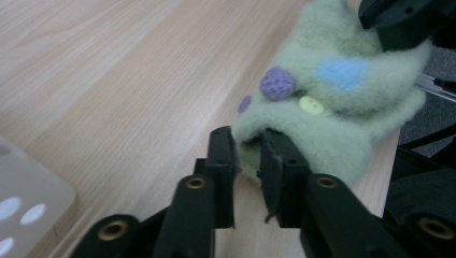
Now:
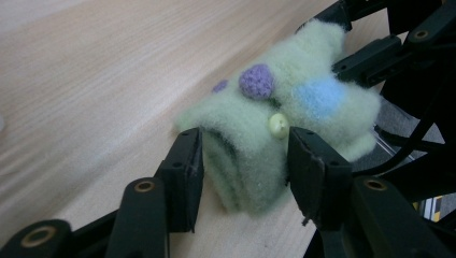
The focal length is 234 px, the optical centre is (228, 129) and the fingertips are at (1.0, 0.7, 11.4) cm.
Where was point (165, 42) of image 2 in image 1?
[181, 80]
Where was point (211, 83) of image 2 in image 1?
[233, 103]
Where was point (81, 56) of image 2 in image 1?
[117, 117]
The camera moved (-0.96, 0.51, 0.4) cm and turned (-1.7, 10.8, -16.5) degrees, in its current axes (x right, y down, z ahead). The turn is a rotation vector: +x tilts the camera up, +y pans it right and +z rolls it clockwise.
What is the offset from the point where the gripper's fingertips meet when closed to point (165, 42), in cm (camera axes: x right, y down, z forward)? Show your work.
In image 1: (181, 80)
Lens distortion: small
Corrected for the turn = (181, 80) rotated by (1.7, -10.8, 16.5) degrees = (151, 51)
Parallax in x = 151 - 165 = -14 px
Pixels from centre = 151 - 228 = -77 px
Depth = (focal length × move right - pixels from centre × move ahead) / parallax = (234 × (-0.96) - (-77) × 0.4) / (-14) = (-224.64 - (-30.8)) / (-14) = -193.84 / (-14) = 13.8 cm
Right of the camera = (x - centre x) × depth / focal length = (165 - 228) × 13.8 / 234 = -3.7 cm
Down from the camera = (y - centre y) × depth / focal length = (42 - 129) × 13.8 / 234 = -5.1 cm
Offset = (right, down, depth) - fingertips = (-3.7, -5.1, 13.8) - (1.0, 0.7, 11.4) = (-4.7, -5.8, 2.4) cm
If I closed now, would that point be between the fingertips? no
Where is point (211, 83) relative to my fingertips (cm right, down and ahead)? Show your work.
In image 1: (233, 103)
Lens distortion: small
Corrected for the turn = (233, 103) rotated by (1.7, -10.8, 16.5) degrees = (197, 92)
Parallax in x = 197 - 211 = -14 px
Pixels from centre = 197 - 228 = -31 px
Depth = (focal length × move right - pixels from centre × move ahead) / parallax = (234 × (-0.96) - (-31) × 0.4) / (-14) = (-224.64 - (-12.4)) / (-14) = -212.24 / (-14) = 15.2 cm
Right of the camera = (x - centre x) × depth / focal length = (211 - 228) × 15.2 / 234 = -1.1 cm
Down from the camera = (y - centre y) × depth / focal length = (83 - 129) × 15.2 / 234 = -3.0 cm
Offset = (right, down, depth) - fingertips = (-1.1, -3.0, 15.2) - (1.0, 0.7, 11.4) = (-2.1, -3.7, 3.8) cm
If I closed now, would that point be between the fingertips? no
